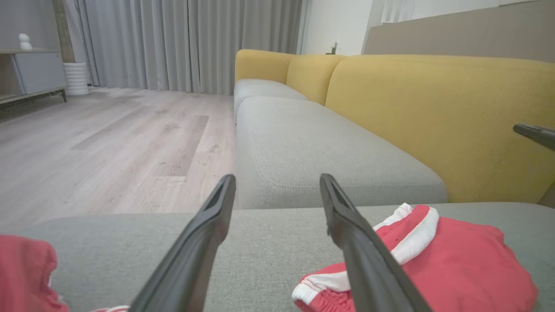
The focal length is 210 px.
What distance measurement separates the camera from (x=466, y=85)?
1.939 feet

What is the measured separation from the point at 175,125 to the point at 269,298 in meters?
1.848

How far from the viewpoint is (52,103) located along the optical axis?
200.6 centimetres

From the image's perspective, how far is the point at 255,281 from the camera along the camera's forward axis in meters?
0.213

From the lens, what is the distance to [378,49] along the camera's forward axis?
143.1 cm

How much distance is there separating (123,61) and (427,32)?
3.579 m

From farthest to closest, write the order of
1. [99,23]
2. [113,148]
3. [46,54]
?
[99,23] → [46,54] → [113,148]

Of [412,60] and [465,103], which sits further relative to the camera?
[412,60]

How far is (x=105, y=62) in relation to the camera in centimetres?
285.9

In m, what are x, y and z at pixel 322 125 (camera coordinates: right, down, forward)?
(0.175, -0.158, 0.832)

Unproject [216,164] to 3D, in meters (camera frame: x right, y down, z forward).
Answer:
(-0.360, -0.006, 1.229)

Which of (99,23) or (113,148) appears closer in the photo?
(113,148)

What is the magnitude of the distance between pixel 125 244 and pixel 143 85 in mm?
3618

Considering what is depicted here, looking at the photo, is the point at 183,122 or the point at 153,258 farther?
the point at 183,122

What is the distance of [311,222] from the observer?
12.29 inches

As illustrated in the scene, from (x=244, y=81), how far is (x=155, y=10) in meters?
1.796

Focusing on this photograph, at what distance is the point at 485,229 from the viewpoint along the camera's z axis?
11.24 inches

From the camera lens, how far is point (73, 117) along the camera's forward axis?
66.64 inches

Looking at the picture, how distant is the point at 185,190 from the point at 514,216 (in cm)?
106.3

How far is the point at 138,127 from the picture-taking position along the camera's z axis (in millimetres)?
1654

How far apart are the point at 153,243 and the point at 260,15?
11.640 feet

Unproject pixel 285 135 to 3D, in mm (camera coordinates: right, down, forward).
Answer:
(25, -96, 684)

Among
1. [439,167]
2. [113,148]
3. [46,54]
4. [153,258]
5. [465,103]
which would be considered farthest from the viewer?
[46,54]
